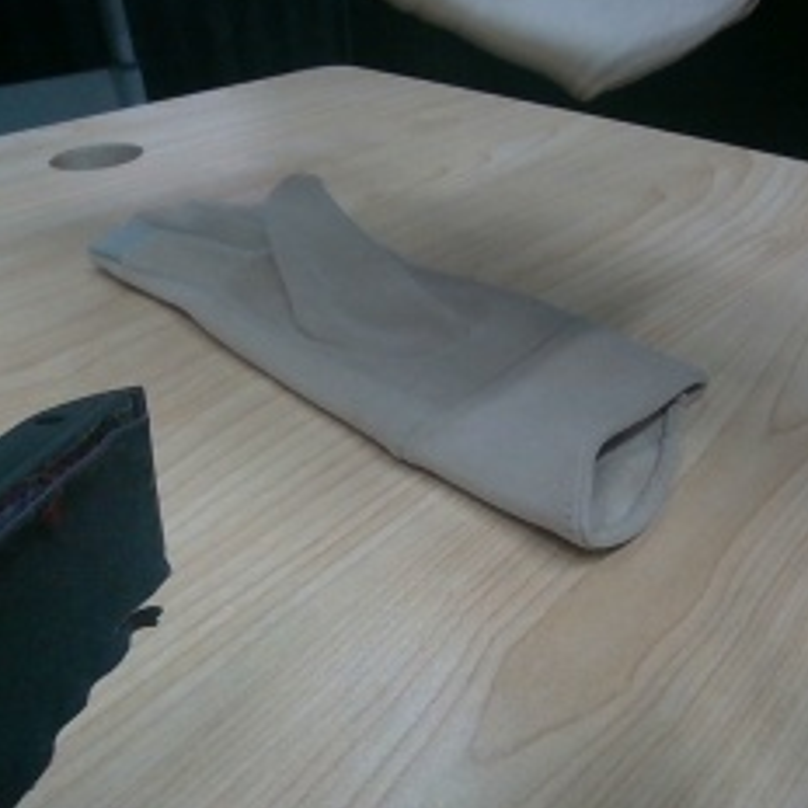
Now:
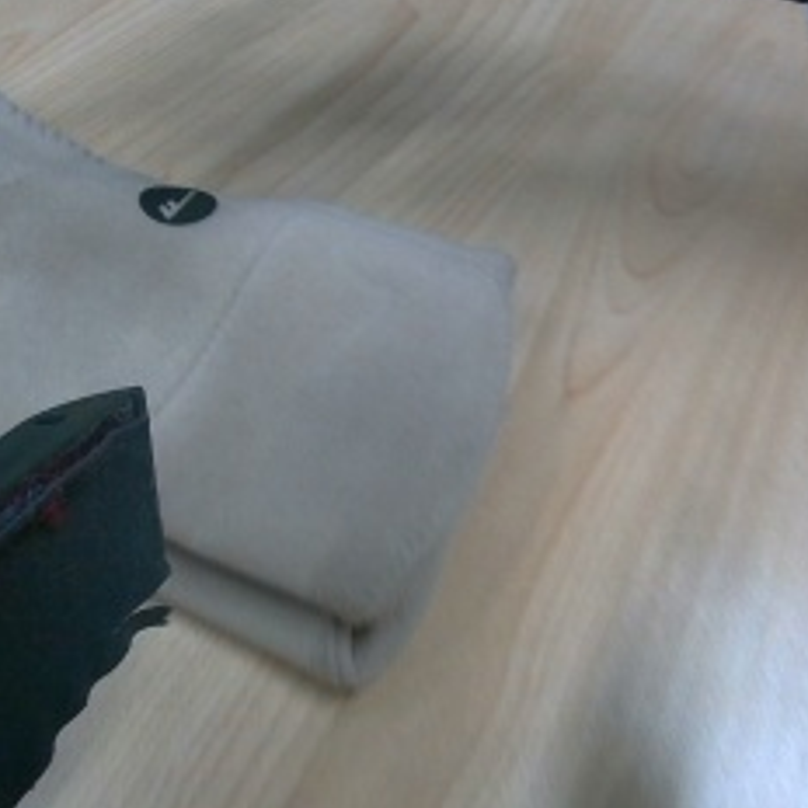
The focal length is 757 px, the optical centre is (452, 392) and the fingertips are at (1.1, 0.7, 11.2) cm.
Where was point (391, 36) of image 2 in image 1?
[643, 208]
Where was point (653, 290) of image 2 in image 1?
out of view
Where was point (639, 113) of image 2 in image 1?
out of view
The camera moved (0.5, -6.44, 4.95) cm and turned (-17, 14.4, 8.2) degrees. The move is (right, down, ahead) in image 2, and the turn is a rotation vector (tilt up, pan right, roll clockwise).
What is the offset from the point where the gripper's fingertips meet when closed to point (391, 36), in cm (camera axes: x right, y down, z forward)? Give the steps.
Match in image 1: (643, 208)
Lens distortion: small
Corrected for the turn = (643, 208) rotated by (17, -14.4, -8.2) degrees = (412, -63)
Disparity in y = -63 − 36 = -99 px
Pixels from centre = -63 − 392 = -455 px
Depth = (focal length × move down − pixels from centre × move ahead) ÷ disparity = (757 × (-6.44) − (-455) × 4.95) ÷ (-99) = (-4875.08 − (-2252.25)) ÷ (-99) = -2622.83 ÷ (-99) = 26.5 cm
Right of the camera = (x − centre x) × depth ÷ focal length = (391 − 452) × 26.5 ÷ 757 = -2.1 cm
Down from the camera = (y − centre y) × depth ÷ focal length = (36 − 392) × 26.5 ÷ 757 = -12.5 cm
Offset = (right, down, depth) − fingertips = (-2.1, -12.5, 26.5) − (1.1, 0.7, 11.2) = (-3.2, -13.2, 15.3) cm
Between the fingers? no
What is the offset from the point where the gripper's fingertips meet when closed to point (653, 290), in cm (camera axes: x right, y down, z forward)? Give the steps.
Match in image 1: out of view, so can't triangulate
Depth ≈ 19.7 cm
Right of the camera = (x − centre x) × depth ÷ focal length = (653 − 452) × 19.7 ÷ 757 = 5.2 cm
Down from the camera = (y − centre y) × depth ÷ focal length = (290 − 392) × 19.7 ÷ 757 = -2.7 cm
Offset = (right, down, depth) − fingertips = (5.2, -2.7, 19.7) − (1.1, 0.7, 11.2) = (4.1, -3.4, 8.5) cm
Between the fingers? no
